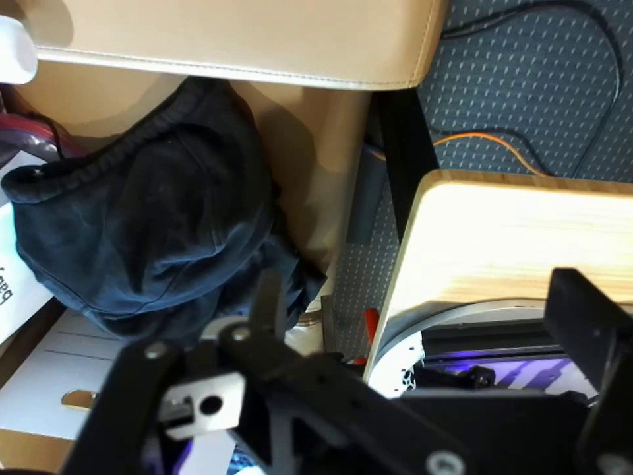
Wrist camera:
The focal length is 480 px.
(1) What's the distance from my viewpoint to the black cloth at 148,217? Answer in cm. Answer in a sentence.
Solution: The z-distance from the camera to the black cloth at 148,217 is 58.4 centimetres.
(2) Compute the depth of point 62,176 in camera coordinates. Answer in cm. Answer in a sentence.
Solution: From where the picture was taken, point 62,176 is about 60.8 centimetres away.
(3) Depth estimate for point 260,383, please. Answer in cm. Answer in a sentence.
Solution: From where the picture was taken, point 260,383 is about 9.8 centimetres away.
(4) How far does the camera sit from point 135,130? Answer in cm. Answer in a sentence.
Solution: Point 135,130 is at a depth of 58.7 centimetres.
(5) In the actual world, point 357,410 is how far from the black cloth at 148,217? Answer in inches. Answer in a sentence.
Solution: distance from point 357,410 to the black cloth at 148,217 is roughly 21.4 inches
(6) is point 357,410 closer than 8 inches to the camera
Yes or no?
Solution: Yes
